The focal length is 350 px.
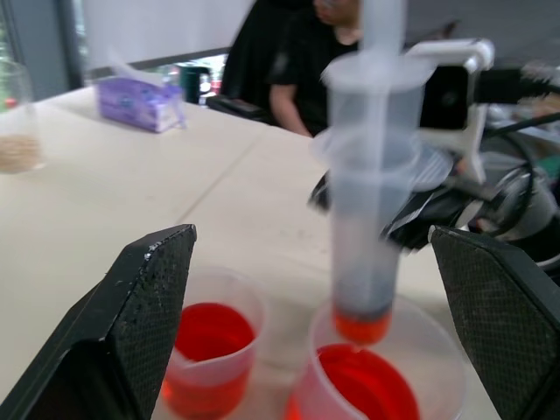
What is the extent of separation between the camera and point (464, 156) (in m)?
0.20

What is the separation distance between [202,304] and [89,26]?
3.134 ft

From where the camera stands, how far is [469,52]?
0.570 ft

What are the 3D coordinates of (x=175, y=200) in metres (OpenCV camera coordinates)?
(-0.132, -0.015, 0.451)

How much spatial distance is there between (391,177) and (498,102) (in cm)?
9.3

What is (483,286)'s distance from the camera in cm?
7.6

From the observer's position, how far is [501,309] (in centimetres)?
7.0

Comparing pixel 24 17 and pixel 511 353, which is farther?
pixel 24 17

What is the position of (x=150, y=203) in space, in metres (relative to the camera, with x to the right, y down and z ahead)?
(-0.160, -0.012, 0.437)

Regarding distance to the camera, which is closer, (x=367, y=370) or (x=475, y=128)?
(x=475, y=128)

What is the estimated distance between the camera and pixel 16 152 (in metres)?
0.43

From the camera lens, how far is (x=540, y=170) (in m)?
0.27

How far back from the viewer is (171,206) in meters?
0.44

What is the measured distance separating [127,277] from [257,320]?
18.9 cm

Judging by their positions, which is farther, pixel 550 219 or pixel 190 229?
pixel 550 219

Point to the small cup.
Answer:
[211,344]

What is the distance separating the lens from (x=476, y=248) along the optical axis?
0.08m

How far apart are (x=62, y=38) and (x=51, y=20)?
45 mm
